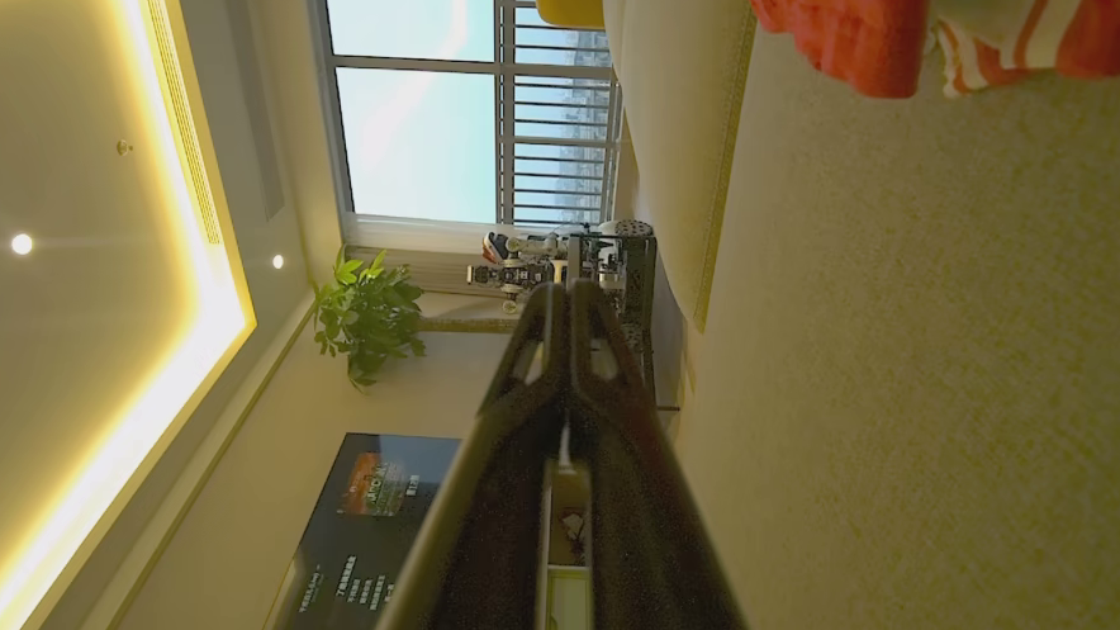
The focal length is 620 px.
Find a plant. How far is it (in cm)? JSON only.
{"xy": [370, 315], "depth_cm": 381.0}
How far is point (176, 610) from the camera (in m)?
2.52
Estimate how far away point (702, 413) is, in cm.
46.9
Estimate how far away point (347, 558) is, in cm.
266.7
